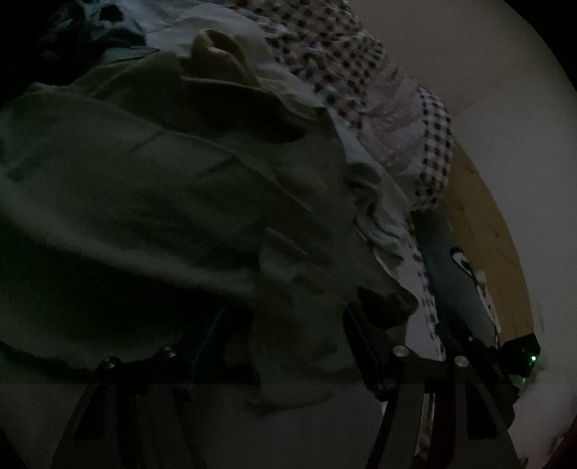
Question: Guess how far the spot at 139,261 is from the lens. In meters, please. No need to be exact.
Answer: It's about 0.09 meters away.

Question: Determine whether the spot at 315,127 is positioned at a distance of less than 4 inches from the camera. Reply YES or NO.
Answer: NO

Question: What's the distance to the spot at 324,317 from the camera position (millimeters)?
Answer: Depth: 180 millimeters.

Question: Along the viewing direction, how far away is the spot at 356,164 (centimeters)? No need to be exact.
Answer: Maybe 30 centimeters.

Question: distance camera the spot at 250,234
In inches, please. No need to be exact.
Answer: That's 6 inches.

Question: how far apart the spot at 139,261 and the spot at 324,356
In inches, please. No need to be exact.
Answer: Straight line: 6 inches.

